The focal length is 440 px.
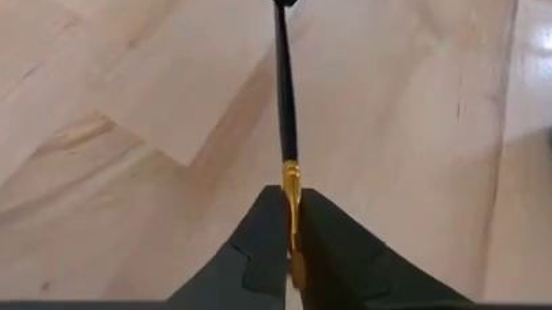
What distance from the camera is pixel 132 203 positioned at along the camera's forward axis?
15.0 centimetres

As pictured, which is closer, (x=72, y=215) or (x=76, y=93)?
(x=72, y=215)

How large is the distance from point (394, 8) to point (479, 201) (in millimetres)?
127

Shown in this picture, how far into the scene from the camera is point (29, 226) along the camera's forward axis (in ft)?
0.436

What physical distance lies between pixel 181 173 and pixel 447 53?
0.192m

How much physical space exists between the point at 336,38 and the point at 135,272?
16.0cm

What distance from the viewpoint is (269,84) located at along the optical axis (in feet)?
0.662

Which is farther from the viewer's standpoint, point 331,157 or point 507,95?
point 507,95

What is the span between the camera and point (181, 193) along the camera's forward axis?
0.159 meters

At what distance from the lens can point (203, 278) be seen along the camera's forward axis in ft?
0.208

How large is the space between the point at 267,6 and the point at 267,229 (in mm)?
172

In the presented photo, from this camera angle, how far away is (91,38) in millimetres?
175

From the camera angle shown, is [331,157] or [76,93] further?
[331,157]

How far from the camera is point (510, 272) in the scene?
0.207 metres

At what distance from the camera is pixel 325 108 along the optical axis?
0.210m

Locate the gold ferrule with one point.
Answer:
(290, 181)

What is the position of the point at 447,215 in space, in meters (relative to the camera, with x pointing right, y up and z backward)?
(0.080, -0.028, -0.208)

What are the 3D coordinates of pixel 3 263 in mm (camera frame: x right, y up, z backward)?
(-81, -32, -125)
